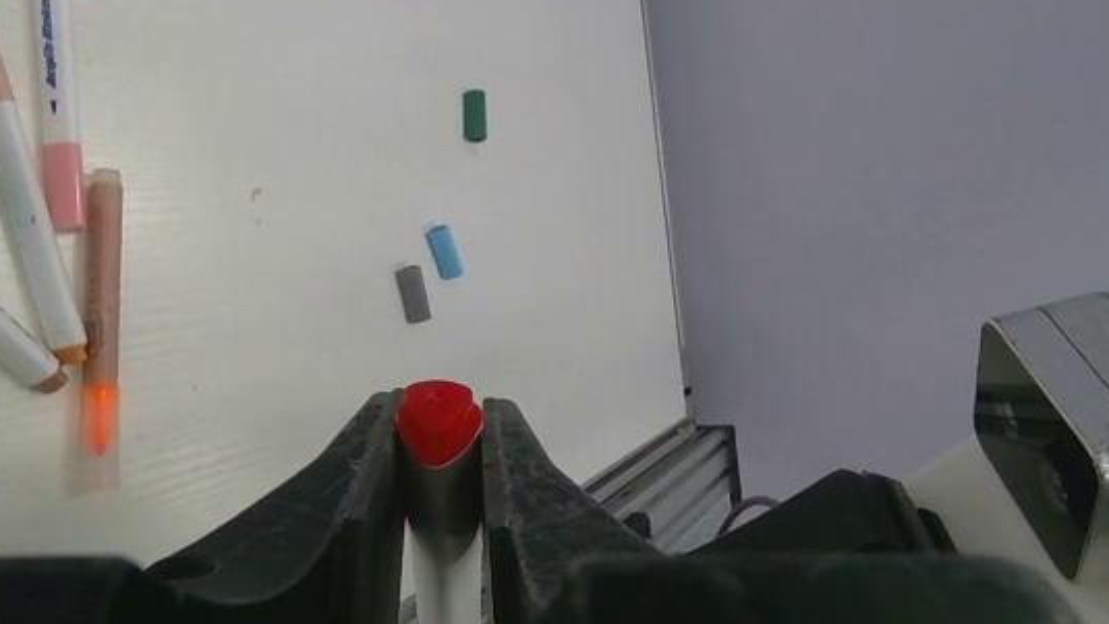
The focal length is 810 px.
To fit around the red cap at x=440, y=419, the fingers should spread 0.5 in.
The depth of the white pen at x=21, y=197 is 10.8 in.
Going straight from the blue pen cap at x=440, y=237 to the red cap at x=440, y=419 covers 13.6 in.
